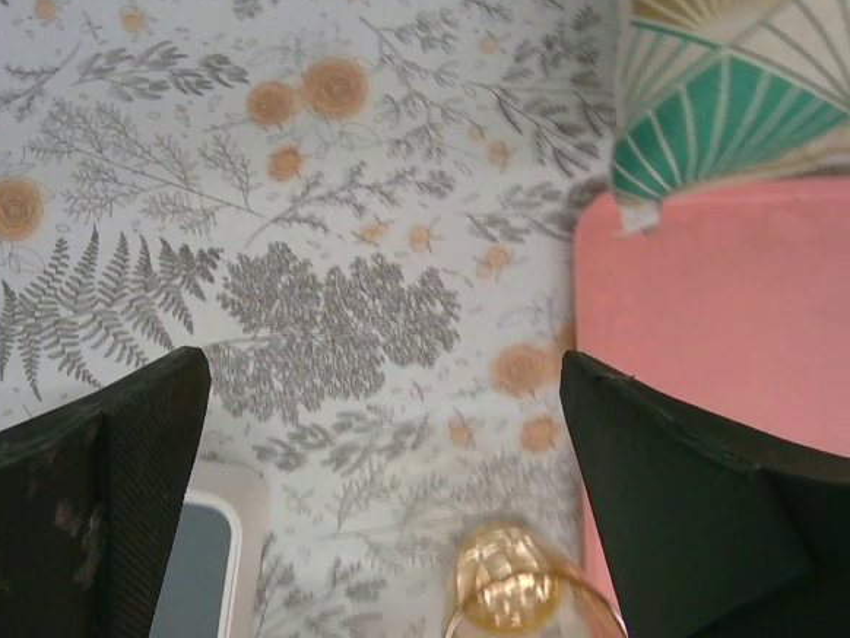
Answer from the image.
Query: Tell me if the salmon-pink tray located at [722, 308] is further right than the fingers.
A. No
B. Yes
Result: B
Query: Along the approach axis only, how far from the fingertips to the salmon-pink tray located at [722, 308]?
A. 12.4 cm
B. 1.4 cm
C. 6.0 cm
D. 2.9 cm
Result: A
